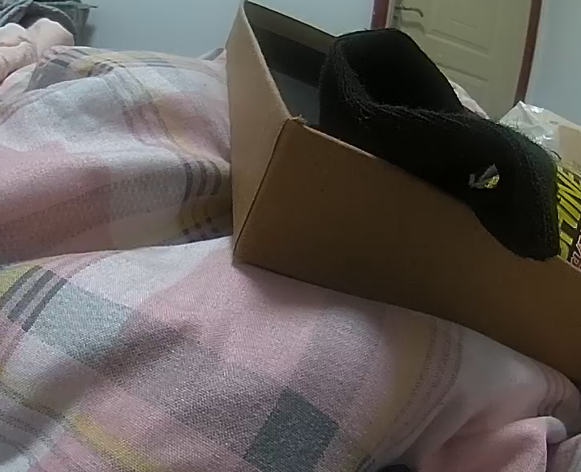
1. Q: distance between the pink plaid blanket seen at (119, 393) and the brown cardboard box seen at (363, 207)? Report lengths in centimeters. Answer in JSON.
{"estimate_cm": 5.7}
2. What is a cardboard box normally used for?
It is normally used for storing or carrying things.
3. Could you estimate how far the brown cardboard box seen at (363, 207) is from the camera? Report lengths in centimeters. Answer in JSON.
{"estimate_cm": 9.8}
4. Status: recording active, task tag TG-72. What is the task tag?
The task tag is TG-72.
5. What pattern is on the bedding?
A plaid pattern
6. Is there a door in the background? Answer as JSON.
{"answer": "yes"}
